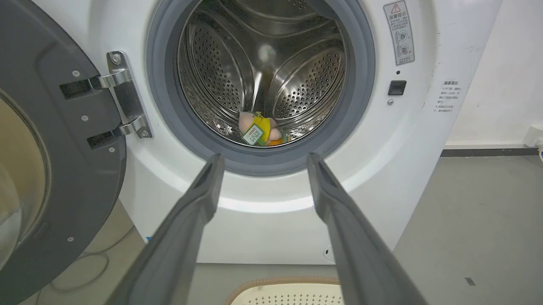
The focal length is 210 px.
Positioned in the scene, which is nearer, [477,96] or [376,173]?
[376,173]

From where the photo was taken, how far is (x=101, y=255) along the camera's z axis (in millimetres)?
611

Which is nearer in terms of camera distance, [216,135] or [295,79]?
[216,135]

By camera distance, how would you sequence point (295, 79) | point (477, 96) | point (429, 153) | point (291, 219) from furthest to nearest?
1. point (477, 96)
2. point (295, 79)
3. point (291, 219)
4. point (429, 153)

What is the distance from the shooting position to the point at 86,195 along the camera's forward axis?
0.30 m

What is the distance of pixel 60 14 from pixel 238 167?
1.094 feet

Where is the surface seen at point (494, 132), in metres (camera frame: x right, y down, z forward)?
(1.005, -0.068, 0.867)

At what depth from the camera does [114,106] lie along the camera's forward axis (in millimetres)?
305

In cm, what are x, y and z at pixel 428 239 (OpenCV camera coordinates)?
(48.3, 28.0, 60.6)

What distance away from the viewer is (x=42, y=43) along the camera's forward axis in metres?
0.22

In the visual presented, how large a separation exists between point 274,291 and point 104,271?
51.5cm

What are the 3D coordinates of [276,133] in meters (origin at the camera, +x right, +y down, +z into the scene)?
(0.018, -0.037, 0.530)

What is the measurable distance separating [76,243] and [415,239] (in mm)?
816

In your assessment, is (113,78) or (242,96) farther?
(242,96)

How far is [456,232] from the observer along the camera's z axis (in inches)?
24.36

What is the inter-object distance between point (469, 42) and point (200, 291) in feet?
2.35

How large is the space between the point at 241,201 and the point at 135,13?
36.0 centimetres

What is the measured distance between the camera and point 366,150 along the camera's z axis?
36.4 cm

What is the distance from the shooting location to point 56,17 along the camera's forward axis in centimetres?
25.0

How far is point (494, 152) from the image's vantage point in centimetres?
90.7

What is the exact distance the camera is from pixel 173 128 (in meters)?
0.35

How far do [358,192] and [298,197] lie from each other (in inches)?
4.57

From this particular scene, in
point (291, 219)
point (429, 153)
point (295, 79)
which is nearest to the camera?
point (429, 153)
